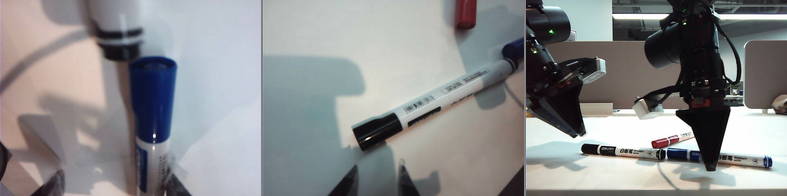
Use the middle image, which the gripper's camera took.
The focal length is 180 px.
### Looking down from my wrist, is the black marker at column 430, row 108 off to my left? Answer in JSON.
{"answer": false}

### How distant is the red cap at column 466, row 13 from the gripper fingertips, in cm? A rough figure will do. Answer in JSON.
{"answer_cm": 13}

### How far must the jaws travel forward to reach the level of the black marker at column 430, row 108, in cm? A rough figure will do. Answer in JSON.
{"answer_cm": 5}

